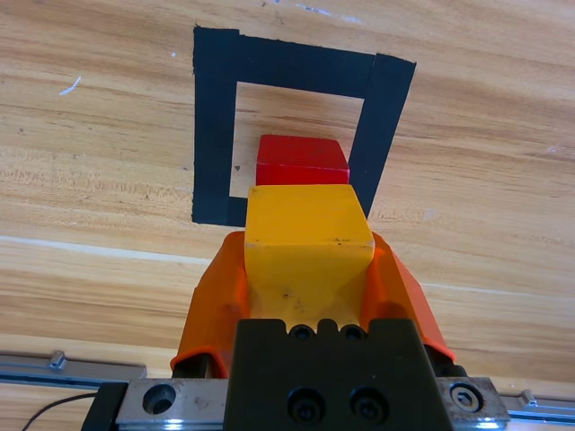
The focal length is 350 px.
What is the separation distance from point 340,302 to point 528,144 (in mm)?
140

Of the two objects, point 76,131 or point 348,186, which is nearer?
point 348,186

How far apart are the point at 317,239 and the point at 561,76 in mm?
151

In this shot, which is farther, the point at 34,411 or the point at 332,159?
the point at 34,411

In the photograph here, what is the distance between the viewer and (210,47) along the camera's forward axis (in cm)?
15.9

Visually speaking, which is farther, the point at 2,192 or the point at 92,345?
the point at 92,345

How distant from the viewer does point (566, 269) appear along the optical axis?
23.1 centimetres

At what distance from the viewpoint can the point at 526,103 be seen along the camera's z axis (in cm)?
17.3

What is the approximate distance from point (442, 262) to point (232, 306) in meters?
0.170

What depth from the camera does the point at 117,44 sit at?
158mm

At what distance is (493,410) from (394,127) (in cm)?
13.9

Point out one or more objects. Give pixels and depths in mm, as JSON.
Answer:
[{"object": "red cube", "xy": [300, 161], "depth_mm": 152}, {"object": "yellow cube", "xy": [308, 236], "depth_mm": 118}]

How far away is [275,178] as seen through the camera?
0.149 metres

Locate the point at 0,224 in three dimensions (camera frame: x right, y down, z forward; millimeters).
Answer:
(-171, 1, 208)

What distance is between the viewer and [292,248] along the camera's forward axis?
11.5cm

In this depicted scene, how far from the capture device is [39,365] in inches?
10.45

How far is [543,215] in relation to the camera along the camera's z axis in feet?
0.683

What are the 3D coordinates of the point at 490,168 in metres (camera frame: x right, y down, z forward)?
(0.112, -0.030, 0.191)
